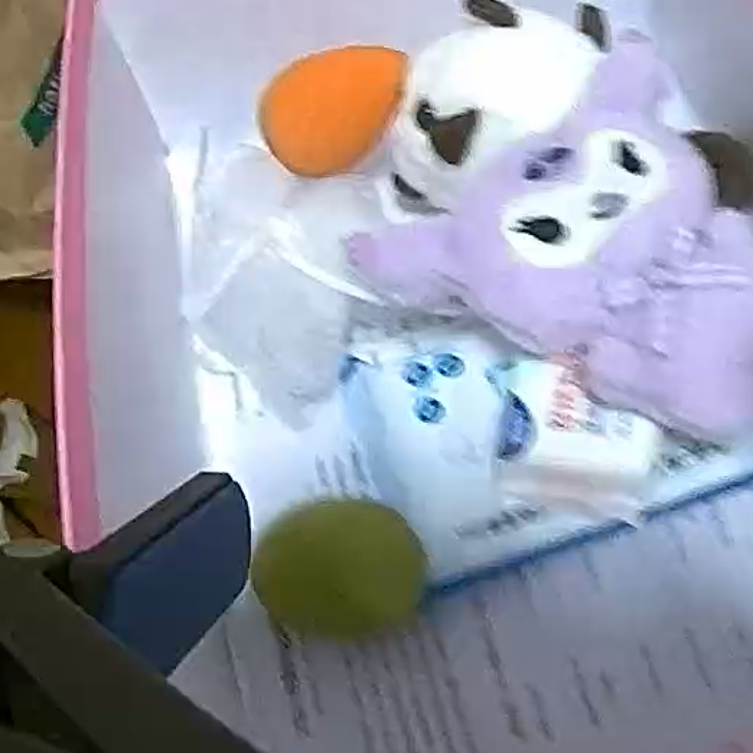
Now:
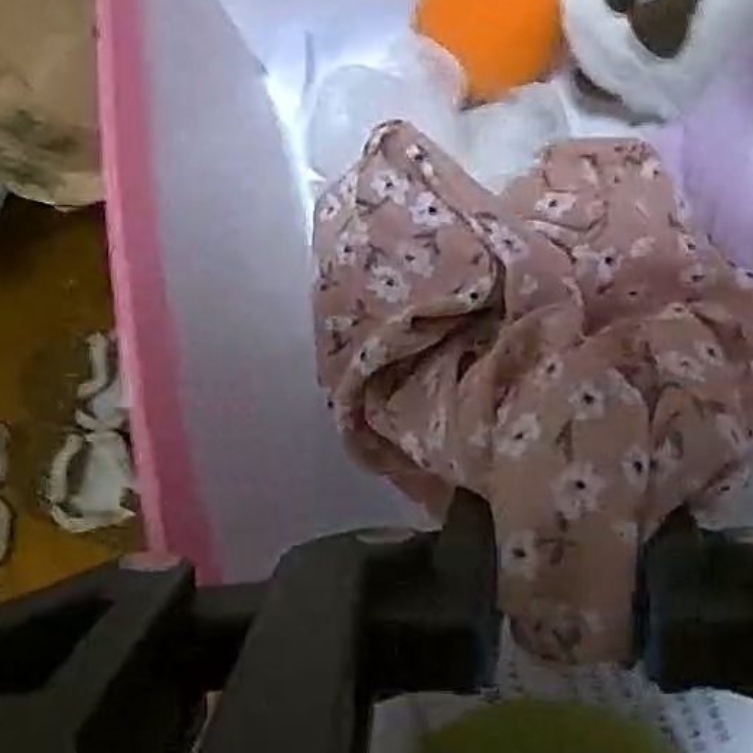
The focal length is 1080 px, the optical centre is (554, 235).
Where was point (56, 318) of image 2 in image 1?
out of view
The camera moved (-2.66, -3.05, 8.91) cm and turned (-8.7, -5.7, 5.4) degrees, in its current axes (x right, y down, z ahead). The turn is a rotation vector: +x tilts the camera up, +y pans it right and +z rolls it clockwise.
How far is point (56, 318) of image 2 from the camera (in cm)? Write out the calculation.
In image 1: out of view, so can't triangulate
Depth ≈ 110.4 cm
